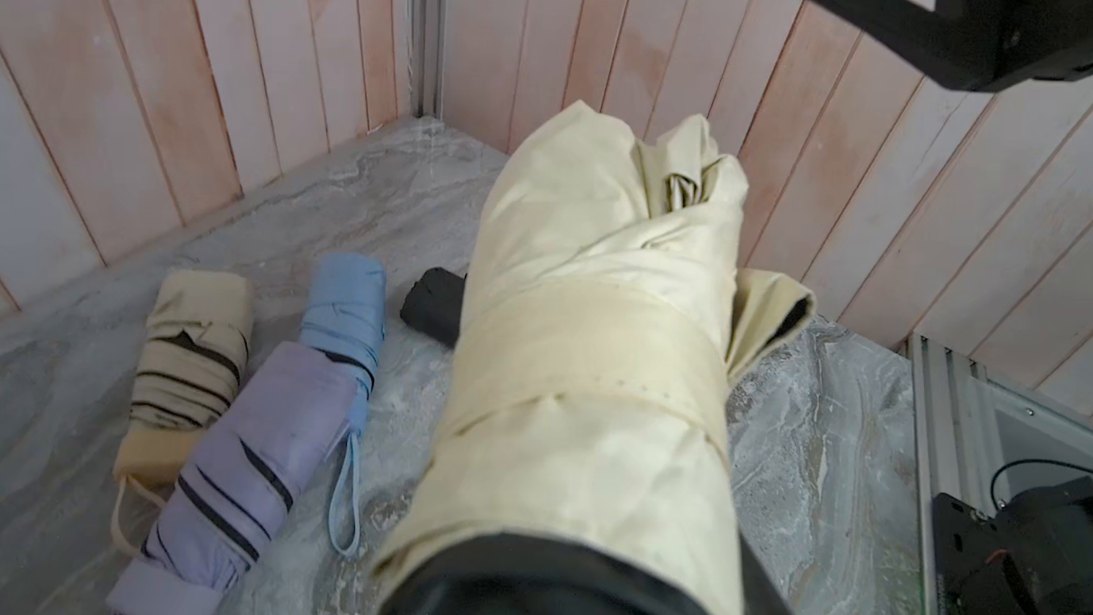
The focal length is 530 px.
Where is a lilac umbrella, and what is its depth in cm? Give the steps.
Location: (229, 466)
Edges: (165, 506), (253, 564)
Apparent span = sqrt((253 - 165)^2 + (564 - 506)^2) = 105 px
Physical span ≈ 6.0 cm
Distance from the camera = focal length * physical span / apparent span = 530 * 6.0 / 105 = 30.3 cm
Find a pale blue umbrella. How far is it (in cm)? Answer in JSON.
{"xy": [348, 317], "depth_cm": 42.8}
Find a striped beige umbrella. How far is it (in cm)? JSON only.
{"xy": [192, 351], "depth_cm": 38.0}
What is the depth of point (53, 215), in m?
0.41
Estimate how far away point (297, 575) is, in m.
0.33
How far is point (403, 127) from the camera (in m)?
0.72
